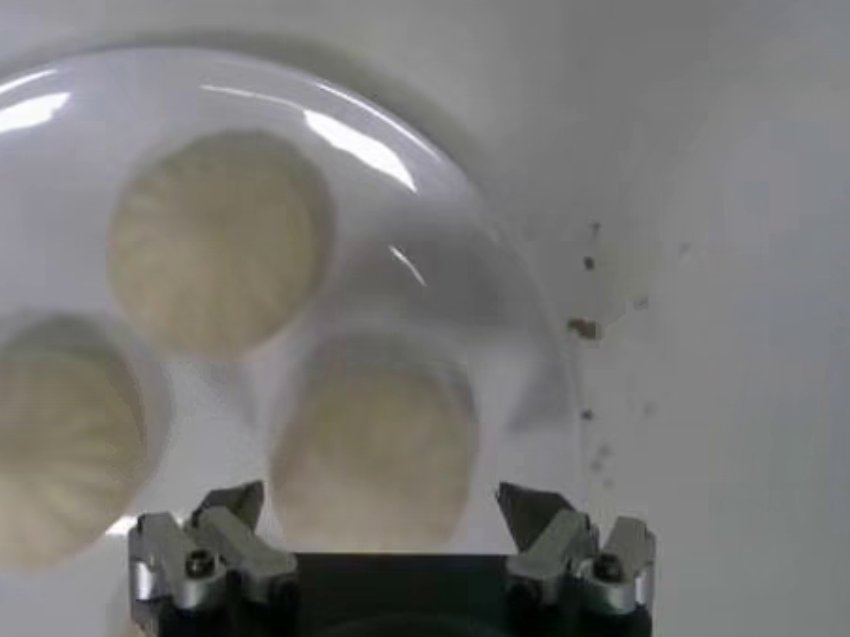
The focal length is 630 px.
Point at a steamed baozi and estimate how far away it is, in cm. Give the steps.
Location: (372, 441)
Edges: (272, 459), (474, 459)
Size in the image = 474 - 272 = 202 px
Actual size ≈ 8.5 cm
Depth = focal length × actual size / size in the image = 630 × 8.5 / 202 = 26.5 cm
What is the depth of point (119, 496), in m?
0.231
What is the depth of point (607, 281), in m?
0.278
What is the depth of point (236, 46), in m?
0.264
